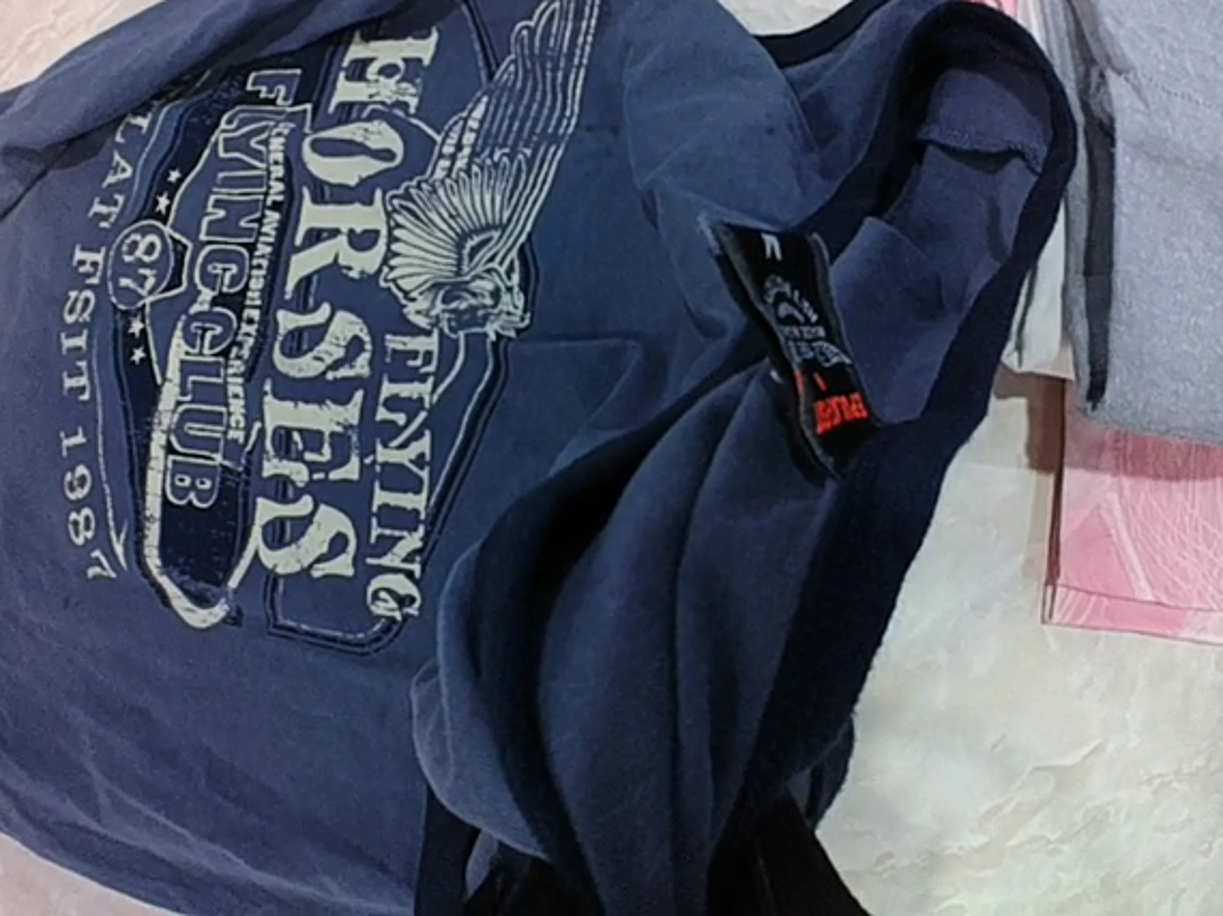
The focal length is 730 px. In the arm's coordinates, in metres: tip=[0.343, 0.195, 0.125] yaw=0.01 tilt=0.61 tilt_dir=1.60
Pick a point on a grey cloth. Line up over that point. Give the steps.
Grey cloth: pixel (1196, 3)
Spot straight below the gripper: (677, 776)
Error right in the image ≈ 0.162 m
Error up in the image ≈ 0.177 m
Image right, in the arm's axes = (cos(yaw), sin(yaw)) = (cos(0.01), sin(0.01)) = (1.000, 0.010)
Image up, in the arm's axes = (-sin(yaw), cos(yaw)) = (-0.010, 1.000)
Move = error right · image right + error up · image up = 0.162 · (1.000, 0.010) + 0.177 · (-0.010, 1.000) = (0.160, 0.179) m
Target = tip + move = (0.343, 0.195) + (0.160, 0.179) = (0.503, 0.374) m
Distance to move = √(0.160² + 0.179²) = 0.240 m
Lined up before the move (within 0.02 m)? 0.240 ≥ 0.02, so no
